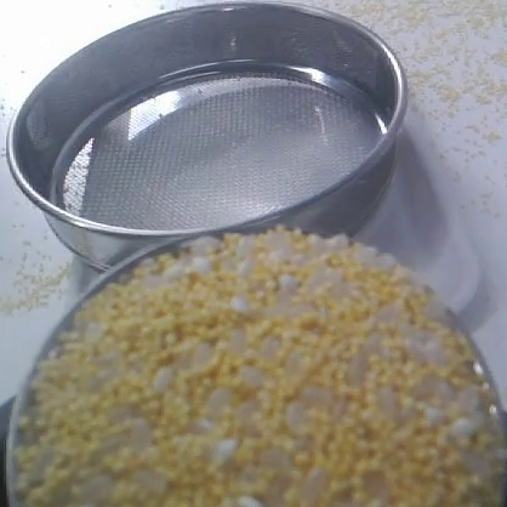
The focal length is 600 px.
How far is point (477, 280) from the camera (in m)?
0.270
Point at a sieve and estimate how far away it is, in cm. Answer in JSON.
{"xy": [218, 115], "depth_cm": 40.2}
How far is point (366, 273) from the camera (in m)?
0.090
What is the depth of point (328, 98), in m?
0.389
